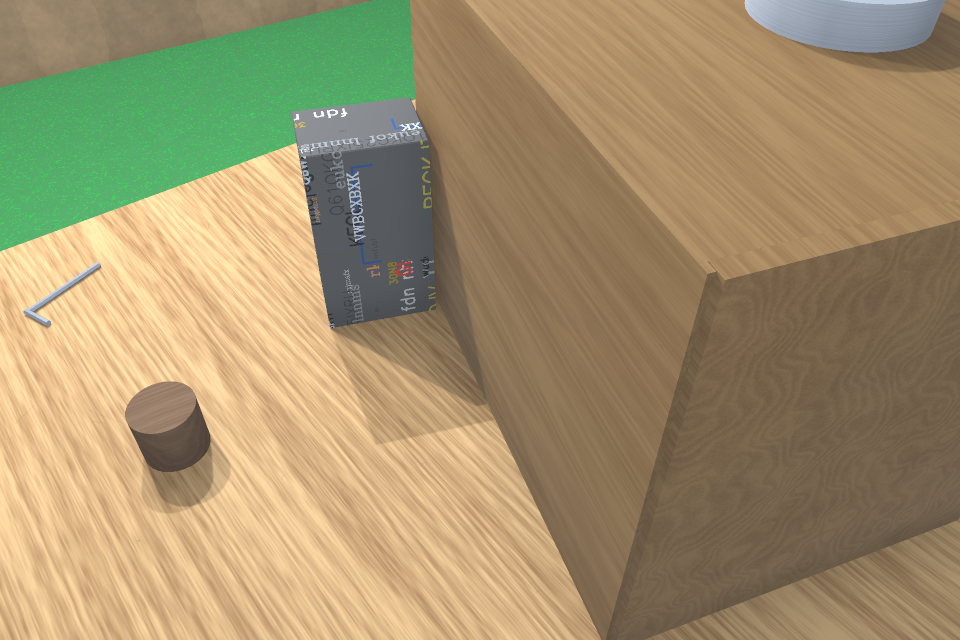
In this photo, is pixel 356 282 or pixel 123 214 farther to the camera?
pixel 123 214

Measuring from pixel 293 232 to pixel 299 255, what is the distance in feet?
0.12

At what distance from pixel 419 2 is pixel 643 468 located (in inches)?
13.64

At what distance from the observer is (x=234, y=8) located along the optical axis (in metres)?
3.12

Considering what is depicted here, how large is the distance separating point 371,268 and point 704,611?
351 mm

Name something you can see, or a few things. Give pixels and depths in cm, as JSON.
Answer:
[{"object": "cylinder", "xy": [168, 426], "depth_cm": 52.7}]

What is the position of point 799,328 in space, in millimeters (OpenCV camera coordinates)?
(122, 3, 296)

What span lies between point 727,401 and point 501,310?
21.4 centimetres

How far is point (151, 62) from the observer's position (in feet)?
9.76

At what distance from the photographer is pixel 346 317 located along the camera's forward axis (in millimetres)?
656

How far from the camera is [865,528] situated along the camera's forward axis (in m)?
0.47

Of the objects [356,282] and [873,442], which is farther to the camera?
[356,282]

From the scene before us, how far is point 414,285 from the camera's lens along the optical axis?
65.2 centimetres

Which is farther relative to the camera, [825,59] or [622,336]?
[825,59]

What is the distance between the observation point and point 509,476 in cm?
55.3

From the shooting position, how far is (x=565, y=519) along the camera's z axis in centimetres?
48.0

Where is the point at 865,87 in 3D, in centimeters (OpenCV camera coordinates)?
(18.0, -10.9, 36.1)

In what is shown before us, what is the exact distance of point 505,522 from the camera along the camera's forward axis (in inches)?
20.72
